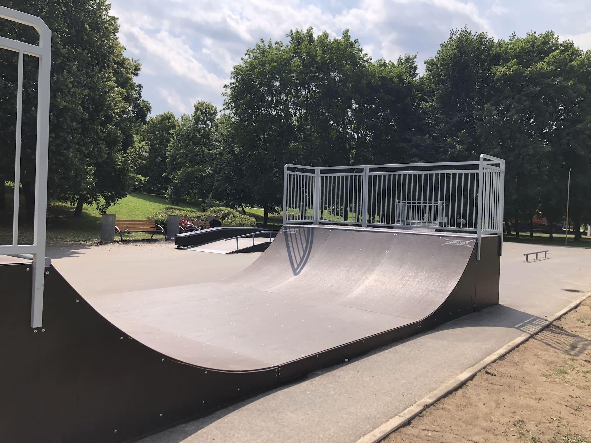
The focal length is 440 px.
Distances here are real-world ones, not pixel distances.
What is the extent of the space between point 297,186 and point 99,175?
1567 cm

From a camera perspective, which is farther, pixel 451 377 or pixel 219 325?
pixel 219 325

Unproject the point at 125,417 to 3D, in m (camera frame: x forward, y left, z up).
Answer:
(3.07, 1.18, -1.36)

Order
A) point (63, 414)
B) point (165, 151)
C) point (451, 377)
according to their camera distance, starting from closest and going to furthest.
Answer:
point (63, 414)
point (451, 377)
point (165, 151)

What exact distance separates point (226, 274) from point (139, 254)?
5.54 meters

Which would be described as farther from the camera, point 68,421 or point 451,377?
point 451,377

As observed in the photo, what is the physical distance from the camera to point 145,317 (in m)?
6.03

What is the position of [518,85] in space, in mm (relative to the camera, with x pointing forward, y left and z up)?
(29141, -14708, 8991)

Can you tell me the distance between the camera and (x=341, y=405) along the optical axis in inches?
150

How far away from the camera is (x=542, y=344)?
6023 millimetres

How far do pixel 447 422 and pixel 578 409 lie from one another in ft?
4.53

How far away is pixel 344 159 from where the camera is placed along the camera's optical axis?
1389 inches

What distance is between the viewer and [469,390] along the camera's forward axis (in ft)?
14.0

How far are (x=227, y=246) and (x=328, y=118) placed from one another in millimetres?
20493

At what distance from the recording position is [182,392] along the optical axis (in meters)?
3.43

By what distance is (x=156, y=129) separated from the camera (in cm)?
6825

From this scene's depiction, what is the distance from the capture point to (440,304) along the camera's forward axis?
6.80 metres

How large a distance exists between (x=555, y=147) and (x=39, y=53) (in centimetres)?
3238

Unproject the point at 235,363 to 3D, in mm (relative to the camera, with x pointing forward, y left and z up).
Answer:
(4199, 568, -1348)

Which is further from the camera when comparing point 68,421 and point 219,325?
point 219,325

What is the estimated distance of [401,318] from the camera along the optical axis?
6.43 metres

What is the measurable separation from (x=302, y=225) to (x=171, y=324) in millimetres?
5250

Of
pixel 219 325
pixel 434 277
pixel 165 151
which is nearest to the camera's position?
pixel 219 325
